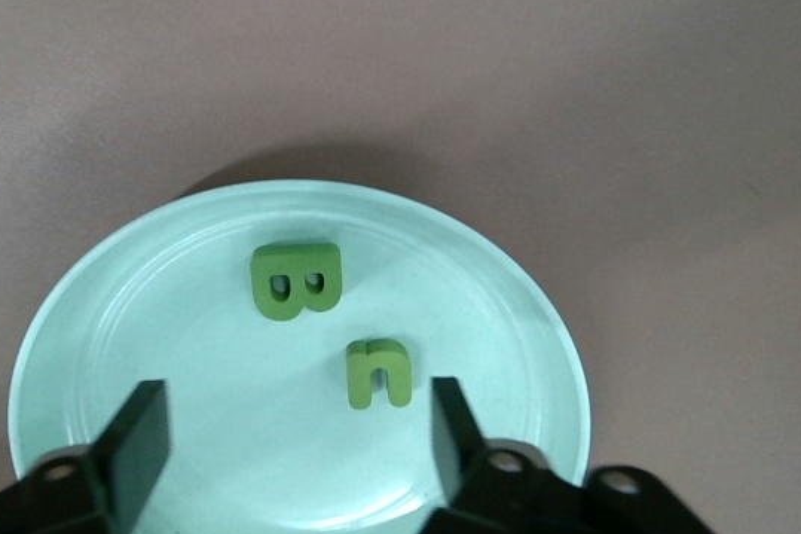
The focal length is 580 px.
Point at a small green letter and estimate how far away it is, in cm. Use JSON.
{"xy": [382, 354], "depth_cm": 20.6}
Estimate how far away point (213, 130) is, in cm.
19.6
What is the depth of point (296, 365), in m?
0.214
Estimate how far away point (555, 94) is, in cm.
19.2
